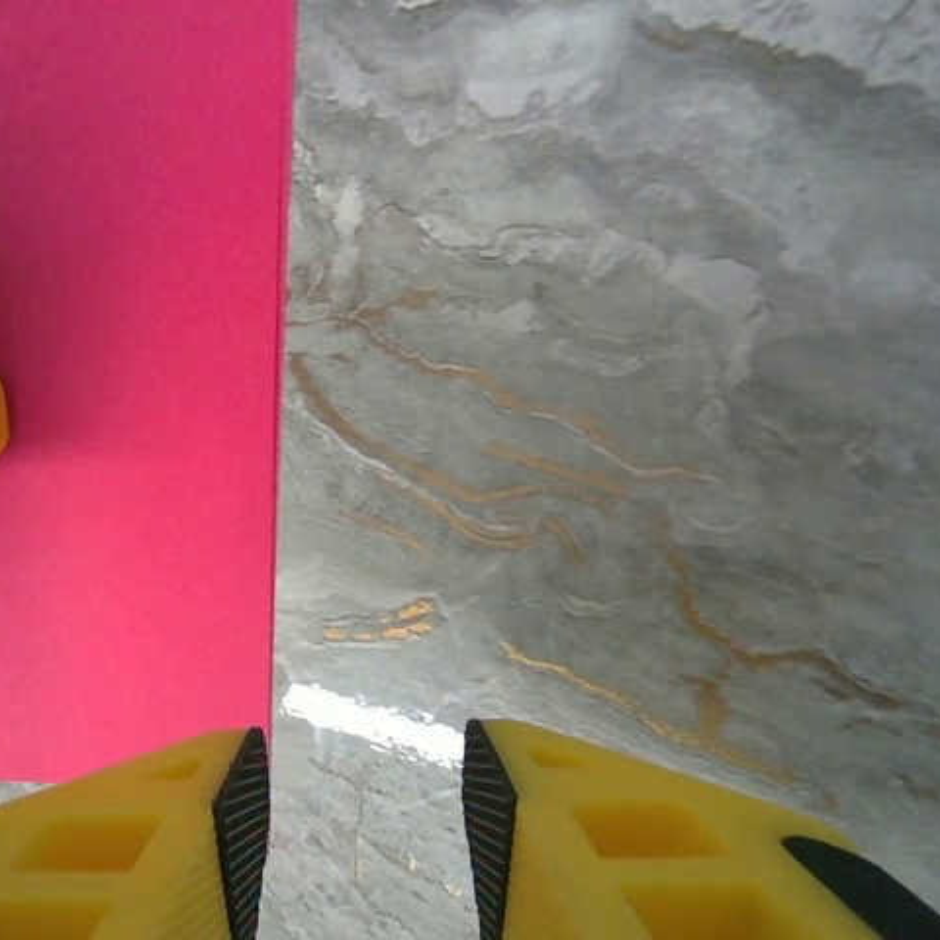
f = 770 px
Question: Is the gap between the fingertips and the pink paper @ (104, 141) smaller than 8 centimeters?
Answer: no

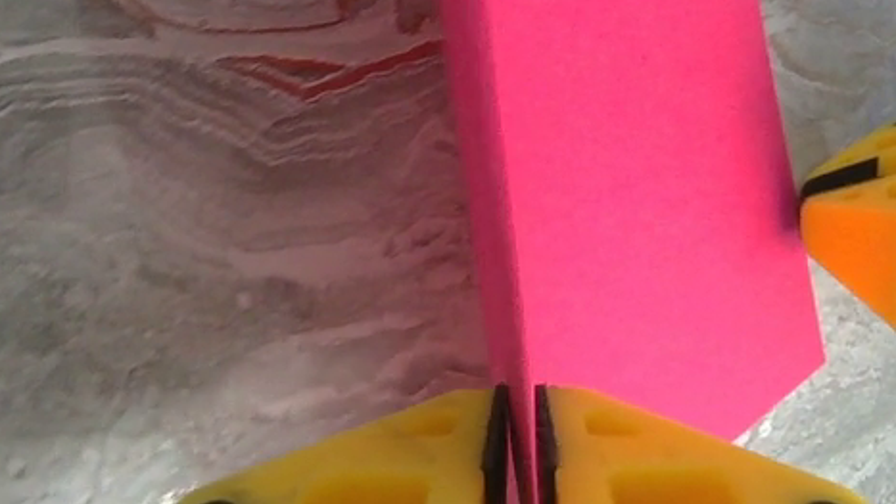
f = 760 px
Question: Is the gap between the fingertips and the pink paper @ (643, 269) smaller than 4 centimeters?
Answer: no

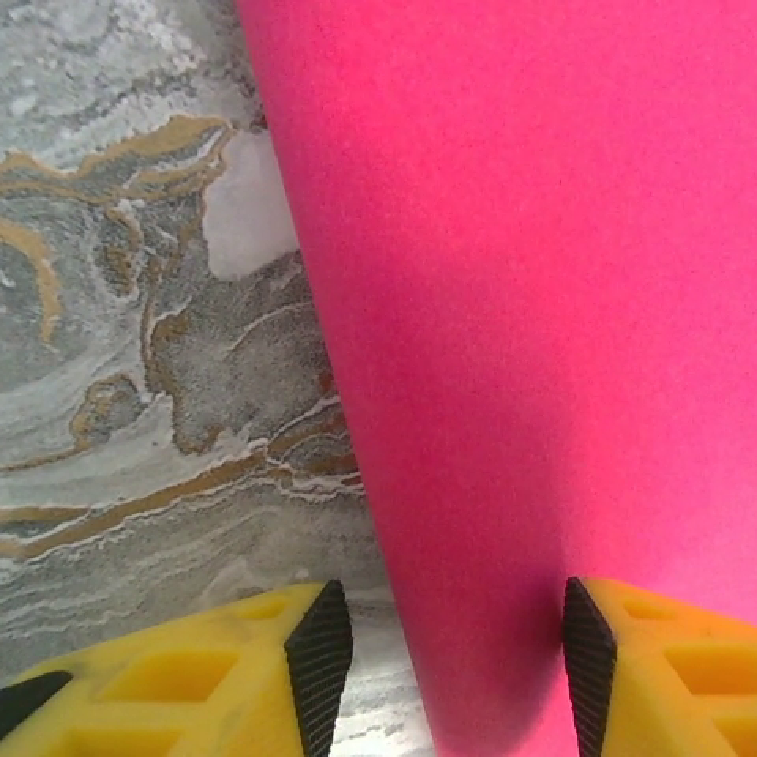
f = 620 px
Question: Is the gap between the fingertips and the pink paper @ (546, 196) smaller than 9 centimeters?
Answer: yes

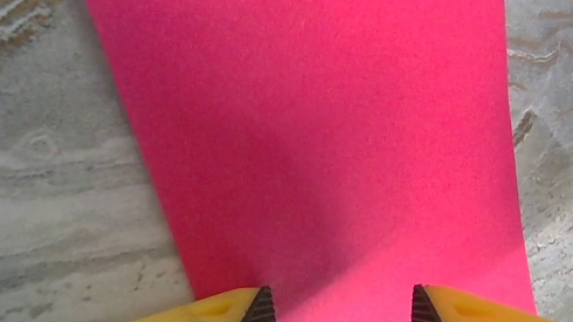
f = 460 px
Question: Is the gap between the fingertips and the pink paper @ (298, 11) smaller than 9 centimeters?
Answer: yes

